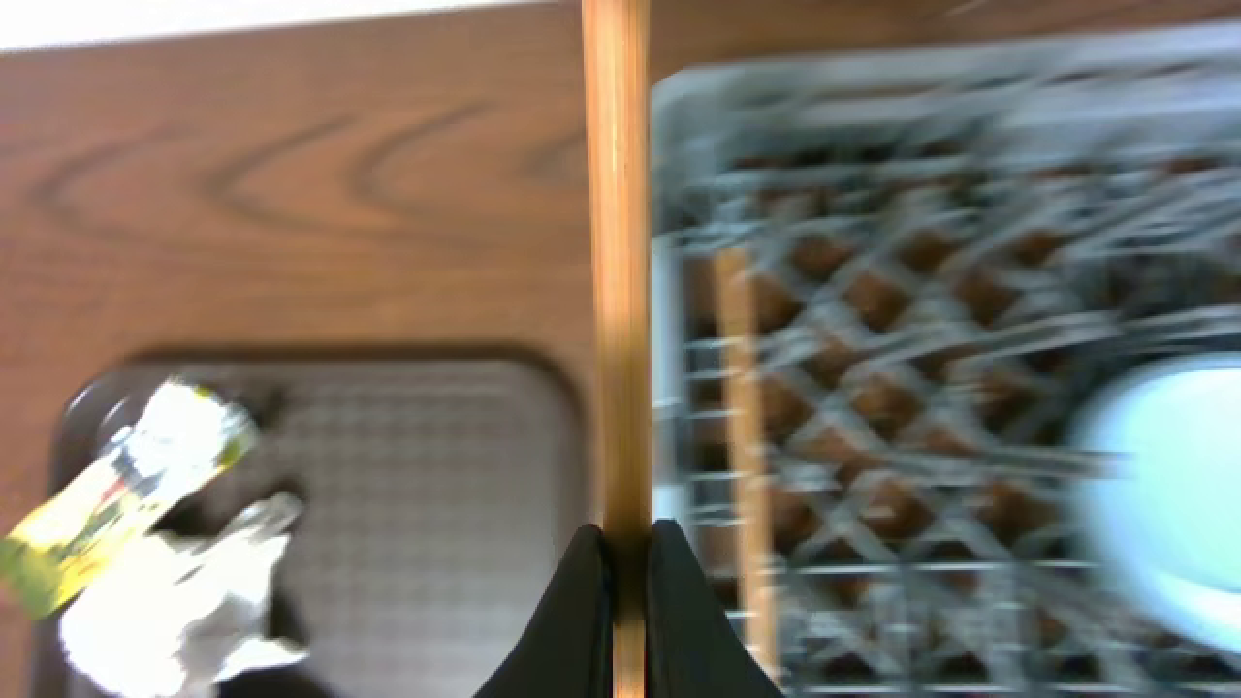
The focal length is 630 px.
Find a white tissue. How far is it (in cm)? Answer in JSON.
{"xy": [165, 623], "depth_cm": 32.2}
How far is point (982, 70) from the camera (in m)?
0.249
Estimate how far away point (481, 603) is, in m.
0.332
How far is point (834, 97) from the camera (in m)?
0.272
